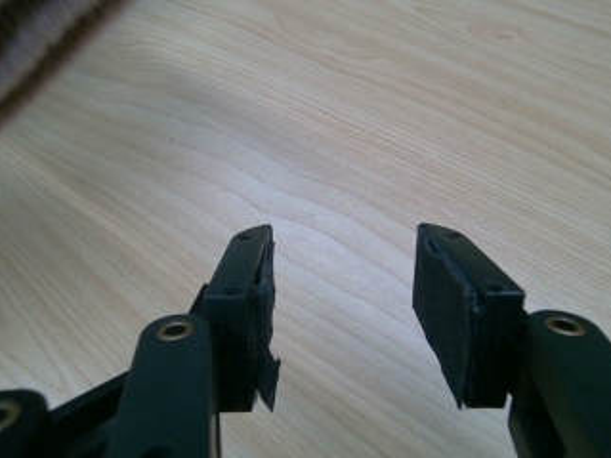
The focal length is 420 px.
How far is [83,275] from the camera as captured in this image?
7.22 inches

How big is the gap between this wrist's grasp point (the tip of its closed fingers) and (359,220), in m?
0.082

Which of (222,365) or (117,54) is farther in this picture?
(117,54)

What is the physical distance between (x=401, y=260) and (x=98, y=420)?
0.458 ft

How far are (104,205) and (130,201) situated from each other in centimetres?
1.3

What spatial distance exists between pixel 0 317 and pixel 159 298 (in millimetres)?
67

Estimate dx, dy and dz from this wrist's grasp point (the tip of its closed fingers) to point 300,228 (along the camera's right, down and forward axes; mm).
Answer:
(-12, -7, 80)

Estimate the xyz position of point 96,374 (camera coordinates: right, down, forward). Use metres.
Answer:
(-0.081, 0.057, 0.161)

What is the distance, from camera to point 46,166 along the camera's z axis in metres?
0.218

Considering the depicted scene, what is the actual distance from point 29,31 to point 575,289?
0.330 metres

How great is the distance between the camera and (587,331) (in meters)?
0.066

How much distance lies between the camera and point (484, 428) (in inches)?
5.72

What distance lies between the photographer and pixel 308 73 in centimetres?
24.9

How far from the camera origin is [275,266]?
0.182m

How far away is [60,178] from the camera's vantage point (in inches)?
8.40

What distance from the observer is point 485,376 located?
7.3 centimetres

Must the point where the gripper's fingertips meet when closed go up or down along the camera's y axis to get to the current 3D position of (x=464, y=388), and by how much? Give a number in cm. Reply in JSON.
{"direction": "down", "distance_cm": 2.3}

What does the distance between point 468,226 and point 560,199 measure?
0.158 ft

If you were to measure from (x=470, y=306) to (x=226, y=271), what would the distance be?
0.045m

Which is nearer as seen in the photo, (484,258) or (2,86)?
(484,258)

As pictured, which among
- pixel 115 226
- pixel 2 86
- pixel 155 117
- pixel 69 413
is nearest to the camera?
pixel 69 413

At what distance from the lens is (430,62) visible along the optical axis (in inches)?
9.82

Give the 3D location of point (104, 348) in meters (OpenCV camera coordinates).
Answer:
(-0.080, 0.048, 0.166)

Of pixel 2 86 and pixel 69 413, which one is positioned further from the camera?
pixel 2 86

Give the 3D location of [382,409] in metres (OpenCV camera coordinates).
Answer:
(0.028, 0.066, 0.150)

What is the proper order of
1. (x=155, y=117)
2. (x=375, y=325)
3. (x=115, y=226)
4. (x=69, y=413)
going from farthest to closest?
(x=155, y=117) > (x=115, y=226) > (x=375, y=325) > (x=69, y=413)

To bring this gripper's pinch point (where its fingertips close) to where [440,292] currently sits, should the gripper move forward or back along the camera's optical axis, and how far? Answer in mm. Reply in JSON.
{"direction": "back", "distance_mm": 27}
